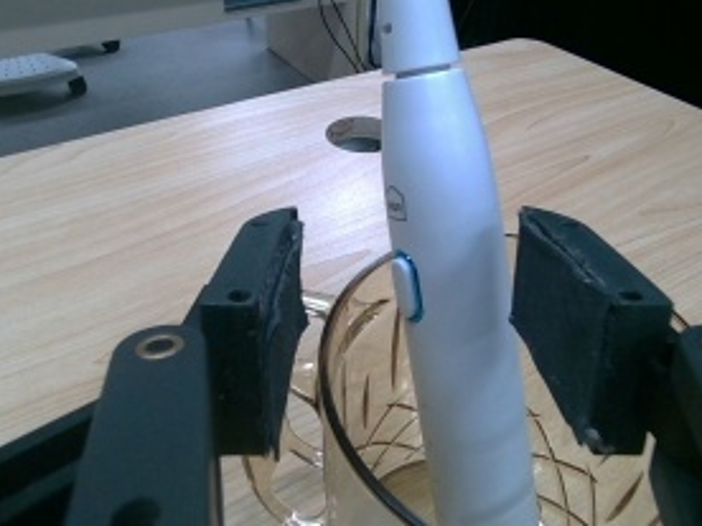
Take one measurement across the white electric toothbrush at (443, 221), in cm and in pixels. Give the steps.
Physical size ≈ 1.9 cm
Edges: (391, 230), (499, 213)
Apparent size = √((499 − 391)² + (230 − 213)²) = 109 px
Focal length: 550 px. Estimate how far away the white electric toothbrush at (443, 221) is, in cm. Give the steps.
Depth = focal length × physical size / apparent size = 550 × 1.9 / 109 = 9.6 cm
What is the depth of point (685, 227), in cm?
30.4
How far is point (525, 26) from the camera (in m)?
1.360
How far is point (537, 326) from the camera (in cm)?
9.0
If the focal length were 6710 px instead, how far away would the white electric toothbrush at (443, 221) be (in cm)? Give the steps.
Depth = focal length × physical size / apparent size = 6710 × 1.9 / 109 = 117.0 cm
